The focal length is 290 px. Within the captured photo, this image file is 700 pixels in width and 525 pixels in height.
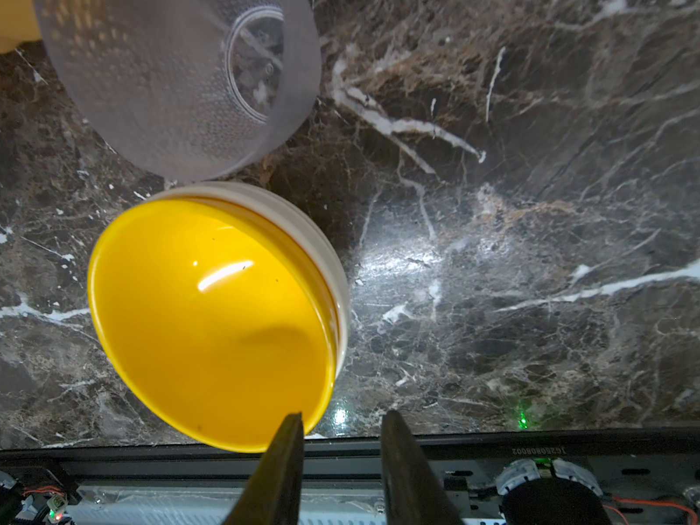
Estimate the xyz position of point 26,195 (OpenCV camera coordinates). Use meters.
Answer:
(-0.225, -0.044, 0.198)

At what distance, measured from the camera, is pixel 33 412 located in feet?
1.014

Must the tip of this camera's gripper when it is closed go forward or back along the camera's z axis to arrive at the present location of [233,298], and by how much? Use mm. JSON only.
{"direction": "forward", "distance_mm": 72}

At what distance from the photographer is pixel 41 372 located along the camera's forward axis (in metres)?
0.278

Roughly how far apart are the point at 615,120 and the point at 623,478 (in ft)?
0.704

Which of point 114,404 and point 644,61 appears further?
point 114,404

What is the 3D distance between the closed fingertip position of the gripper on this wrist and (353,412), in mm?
152

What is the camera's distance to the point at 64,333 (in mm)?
250

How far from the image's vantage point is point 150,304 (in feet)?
0.465

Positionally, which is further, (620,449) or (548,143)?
(620,449)

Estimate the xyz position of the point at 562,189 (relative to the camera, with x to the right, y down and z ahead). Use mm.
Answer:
(106, -34, 149)

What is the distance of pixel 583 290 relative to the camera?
0.168m

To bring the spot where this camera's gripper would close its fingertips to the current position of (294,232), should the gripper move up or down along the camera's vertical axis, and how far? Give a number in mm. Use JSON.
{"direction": "up", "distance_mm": 60}

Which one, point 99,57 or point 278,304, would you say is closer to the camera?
point 99,57

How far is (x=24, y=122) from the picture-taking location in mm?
177

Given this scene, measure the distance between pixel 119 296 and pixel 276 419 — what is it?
0.089m

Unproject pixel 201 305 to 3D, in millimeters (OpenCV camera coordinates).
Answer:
(-82, 22, 161)

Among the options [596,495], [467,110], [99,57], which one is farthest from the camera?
[596,495]

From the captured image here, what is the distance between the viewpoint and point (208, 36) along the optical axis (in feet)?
0.470

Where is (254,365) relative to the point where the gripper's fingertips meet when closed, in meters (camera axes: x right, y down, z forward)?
(-0.050, 0.004, 0.069)

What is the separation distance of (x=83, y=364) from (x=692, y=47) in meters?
0.441

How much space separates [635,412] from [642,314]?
72 mm

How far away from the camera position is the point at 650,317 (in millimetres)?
169

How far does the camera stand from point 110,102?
0.093 metres

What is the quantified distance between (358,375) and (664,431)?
0.661ft

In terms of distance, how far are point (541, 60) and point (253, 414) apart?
0.203 meters

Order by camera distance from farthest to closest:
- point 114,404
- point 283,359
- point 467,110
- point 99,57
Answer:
point 114,404
point 283,359
point 467,110
point 99,57
